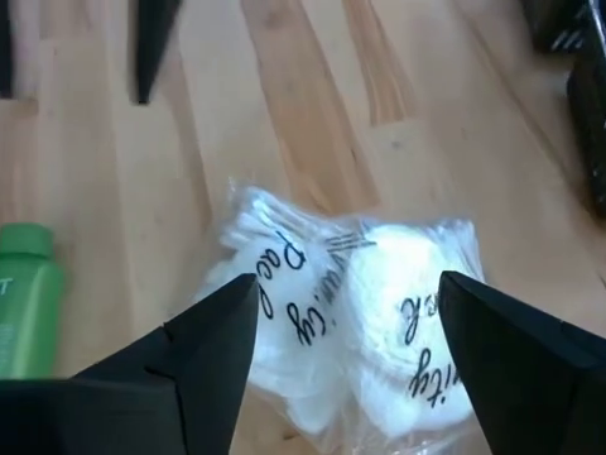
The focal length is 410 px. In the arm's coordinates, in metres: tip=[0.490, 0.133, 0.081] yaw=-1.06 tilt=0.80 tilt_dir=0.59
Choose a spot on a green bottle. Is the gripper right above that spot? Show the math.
Green bottle: at (8, 340)
Spot straight below the gripper: (358, 329)
Offset right in the image: about -0.141 m
Offset up in the image: about -0.002 m
Image right, in the arm's axes = (cos(yaw), sin(yaw)) = (cos(-1.06), sin(-1.06)) = (0.489, -0.872)
Image up, in the arm's axes = (-sin(yaw), cos(yaw)) = (0.872, 0.489)
Move = offset right * image right + offset up * image up = -0.141 * (0.489, -0.872) + (-0.002) * (0.872, 0.489) = (-0.071, 0.122) m
New position = tip + move = (0.490, 0.133) + (-0.071, 0.122) = (0.419, 0.255) m
Distance to move = sqrt((-0.071)^2 + 0.122^2) = 0.141 m
Lined up (within 0.02 m)? 0.141 >= 0.02, so no
